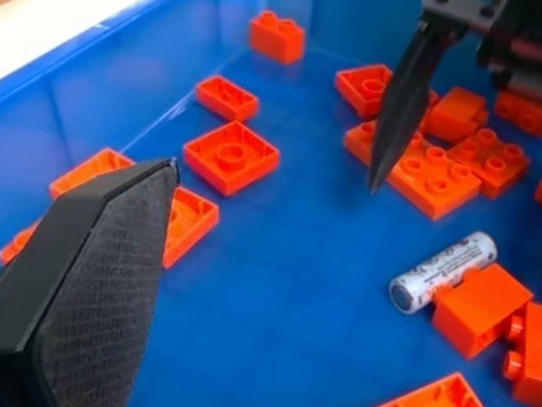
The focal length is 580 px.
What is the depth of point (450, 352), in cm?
20.1
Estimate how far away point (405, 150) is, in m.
0.269
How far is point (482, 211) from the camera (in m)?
0.255
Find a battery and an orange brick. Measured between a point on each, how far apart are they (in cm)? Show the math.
Battery: pixel (413, 289), depth: about 20.5 cm
Orange brick: pixel (475, 311), depth: about 19.9 cm
Difference in the image plane: about 2.1 cm
Depth difference = 20.5 - 19.9 = 0.6 cm
Straight-line distance = sqrt(difference in the image plane^2 + depth difference^2) = sqrt(2.1^2 + 0.6^2) = 2.2 cm
